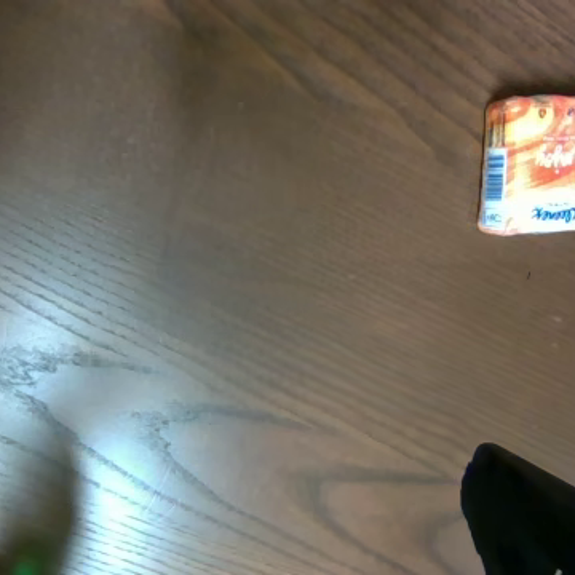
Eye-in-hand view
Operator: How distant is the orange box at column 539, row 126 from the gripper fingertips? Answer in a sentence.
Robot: From the end effector fingertips to the orange box at column 539, row 126 it is 280 mm.
